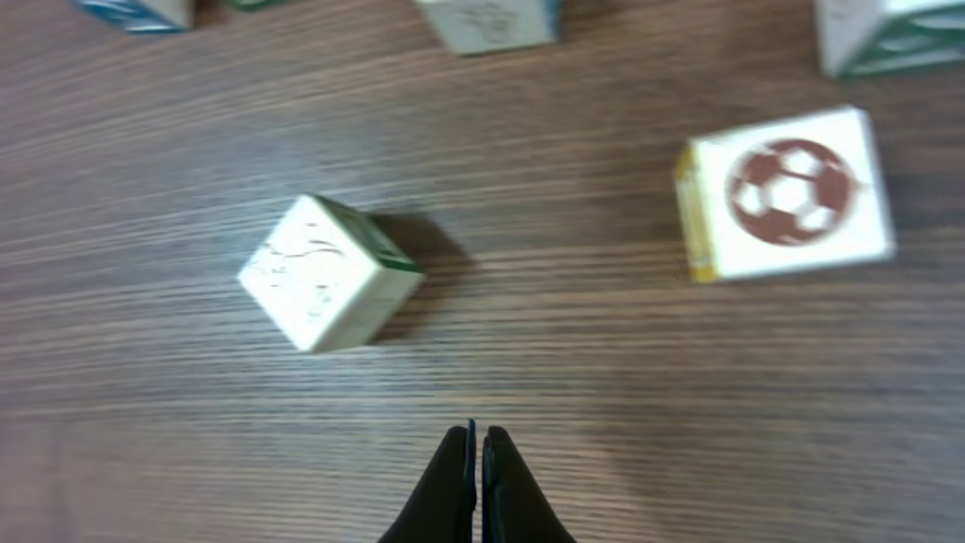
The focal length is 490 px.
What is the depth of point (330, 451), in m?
0.154
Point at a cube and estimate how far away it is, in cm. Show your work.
Location: (781, 198)
Edge pixels: (770, 122), (794, 271)
Size in the image = √((794 - 770)² + (271 - 122)²) = 151 px
True size ≈ 3.0 cm
Depth = focal length · true size / size in the image = 490 · 3.0 / 151 = 9.7 cm
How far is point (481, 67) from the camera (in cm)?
14.8
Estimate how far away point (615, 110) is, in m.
0.136
